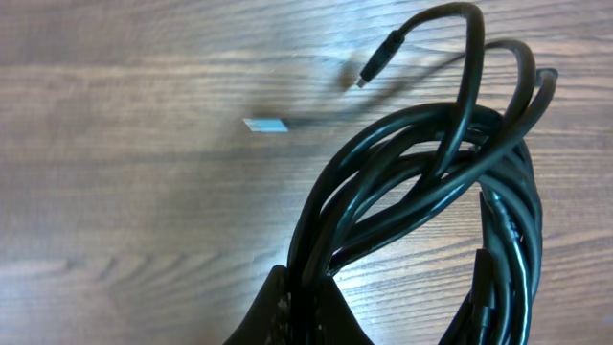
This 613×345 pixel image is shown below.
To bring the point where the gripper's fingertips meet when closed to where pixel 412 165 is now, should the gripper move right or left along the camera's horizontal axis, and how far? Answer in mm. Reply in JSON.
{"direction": "right", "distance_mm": 33}

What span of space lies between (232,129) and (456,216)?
0.203m

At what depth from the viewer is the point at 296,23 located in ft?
0.744

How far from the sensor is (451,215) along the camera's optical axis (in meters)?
0.269

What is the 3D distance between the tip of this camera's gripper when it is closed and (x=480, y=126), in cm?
7.4

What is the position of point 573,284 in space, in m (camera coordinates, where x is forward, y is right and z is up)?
(0.289, 0.250, -0.104)

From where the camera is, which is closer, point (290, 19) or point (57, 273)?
point (290, 19)

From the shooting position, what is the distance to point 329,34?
0.752 feet

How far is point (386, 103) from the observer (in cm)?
24.3

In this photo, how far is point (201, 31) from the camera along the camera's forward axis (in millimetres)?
227

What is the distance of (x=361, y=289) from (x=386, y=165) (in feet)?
0.730

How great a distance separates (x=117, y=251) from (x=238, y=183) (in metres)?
0.126

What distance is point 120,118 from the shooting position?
0.792ft

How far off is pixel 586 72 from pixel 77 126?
401 millimetres

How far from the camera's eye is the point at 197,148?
0.249 m

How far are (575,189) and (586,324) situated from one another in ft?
0.475

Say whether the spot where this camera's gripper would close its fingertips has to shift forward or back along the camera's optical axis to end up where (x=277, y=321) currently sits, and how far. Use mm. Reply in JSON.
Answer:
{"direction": "back", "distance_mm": 34}

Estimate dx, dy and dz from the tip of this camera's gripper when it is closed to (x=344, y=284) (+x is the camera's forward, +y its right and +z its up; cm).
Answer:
(18.9, 3.5, -6.7)

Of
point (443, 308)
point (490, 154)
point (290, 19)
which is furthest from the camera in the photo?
point (443, 308)

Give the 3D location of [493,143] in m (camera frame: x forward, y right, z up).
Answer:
(0.093, 0.056, 0.009)

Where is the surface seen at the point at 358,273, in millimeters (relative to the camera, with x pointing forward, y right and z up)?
(282, 46, -91)

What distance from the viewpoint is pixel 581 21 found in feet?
0.757

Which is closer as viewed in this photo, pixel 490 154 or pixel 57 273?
pixel 490 154

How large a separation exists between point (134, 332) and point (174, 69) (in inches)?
9.69

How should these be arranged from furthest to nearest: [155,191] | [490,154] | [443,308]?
[443,308] > [155,191] > [490,154]

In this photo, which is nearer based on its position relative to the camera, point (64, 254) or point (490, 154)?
point (490, 154)

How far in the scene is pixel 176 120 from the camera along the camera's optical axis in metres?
0.243
